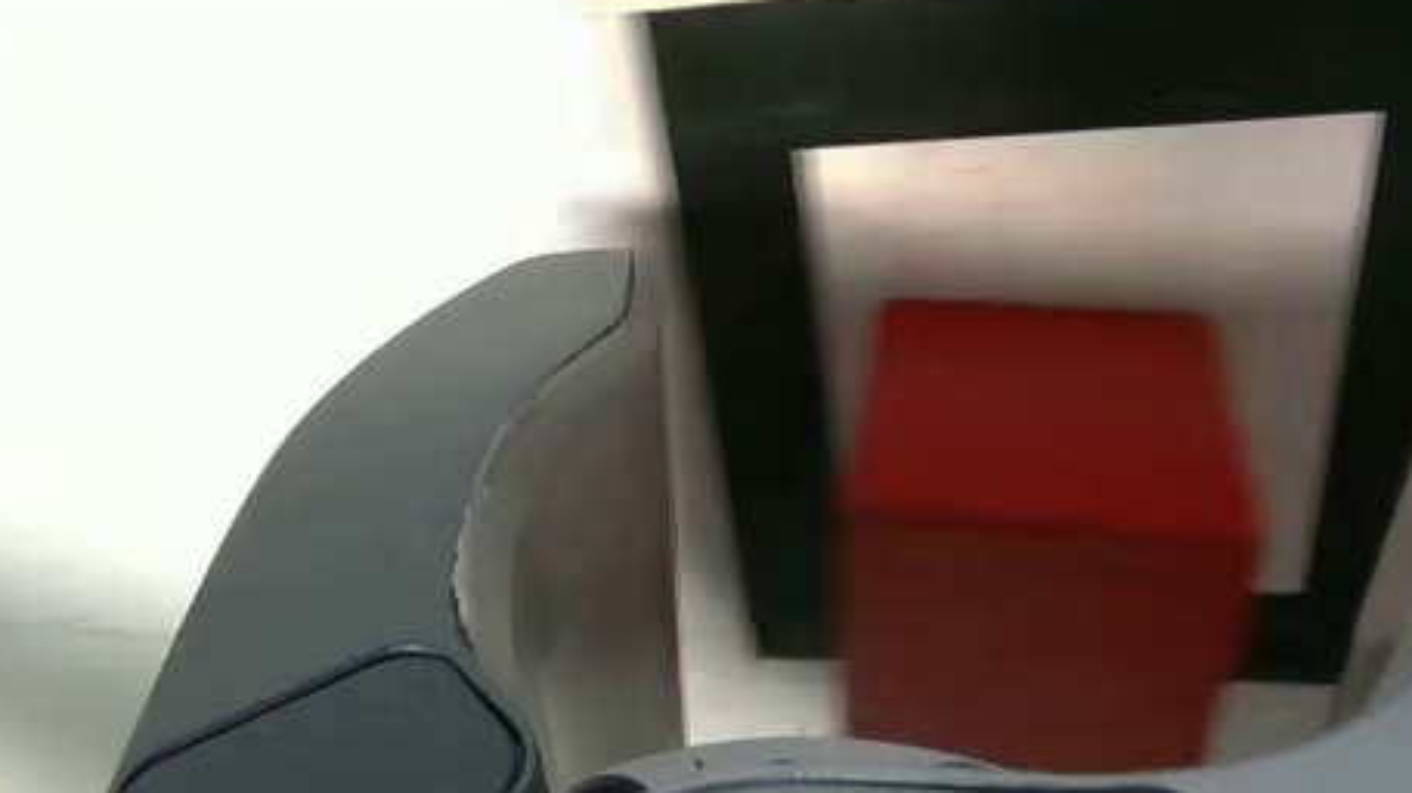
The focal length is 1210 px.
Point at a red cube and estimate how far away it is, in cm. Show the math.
Pixel: (1051, 528)
Endpoints: (844, 527), (1256, 549)
Apparent span = sqrt((1256 - 844)^2 + (549 - 527)^2) = 413 px
True span: about 3.9 cm
Distance from the camera = focal length * true span / apparent span = 1210 * 3.9 / 413 = 11.4 cm
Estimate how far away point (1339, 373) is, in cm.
14.5
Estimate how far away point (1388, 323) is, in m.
0.140
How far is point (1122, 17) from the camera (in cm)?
12.8
